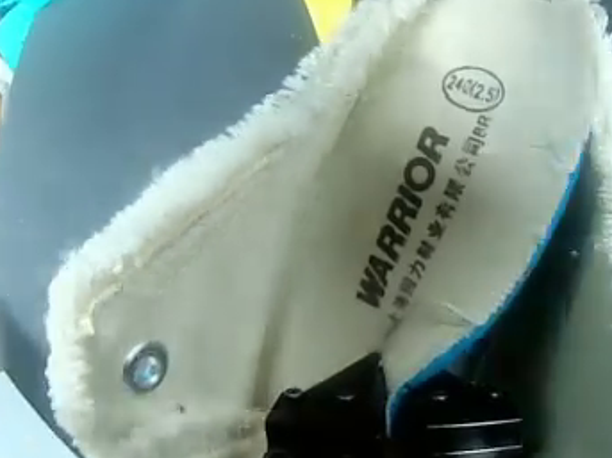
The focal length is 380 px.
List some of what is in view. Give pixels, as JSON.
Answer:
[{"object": "insole", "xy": [398, 191]}]

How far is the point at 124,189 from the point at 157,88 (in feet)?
0.177

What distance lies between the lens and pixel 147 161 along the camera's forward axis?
17.5 cm

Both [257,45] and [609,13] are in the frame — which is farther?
[257,45]

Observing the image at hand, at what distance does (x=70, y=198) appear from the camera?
0.207 m

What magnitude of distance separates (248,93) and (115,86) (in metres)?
0.102

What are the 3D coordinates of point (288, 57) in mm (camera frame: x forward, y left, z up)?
(142, 10, 69)

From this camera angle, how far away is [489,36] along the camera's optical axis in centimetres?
8.8

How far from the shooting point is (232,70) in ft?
0.505

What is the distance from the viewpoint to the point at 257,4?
0.150 metres

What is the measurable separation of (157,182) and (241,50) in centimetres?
7.1

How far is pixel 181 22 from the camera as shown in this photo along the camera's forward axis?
0.170 metres

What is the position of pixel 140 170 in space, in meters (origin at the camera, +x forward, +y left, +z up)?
(0.177, 0.085, 0.028)

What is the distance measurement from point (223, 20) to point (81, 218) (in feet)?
0.457

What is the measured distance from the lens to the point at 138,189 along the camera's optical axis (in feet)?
0.580

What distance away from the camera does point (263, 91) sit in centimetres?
14.7
